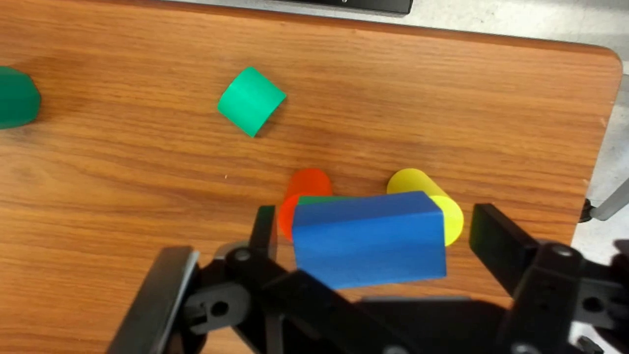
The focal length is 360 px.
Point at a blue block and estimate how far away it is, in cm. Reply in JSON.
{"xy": [370, 242], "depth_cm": 15.6}
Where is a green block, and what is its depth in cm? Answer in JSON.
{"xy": [20, 99], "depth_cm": 23.0}
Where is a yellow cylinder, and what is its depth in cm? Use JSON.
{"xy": [409, 180], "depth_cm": 23.4}
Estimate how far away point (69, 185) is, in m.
0.26
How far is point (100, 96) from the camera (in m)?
0.24
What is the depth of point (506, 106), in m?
0.24
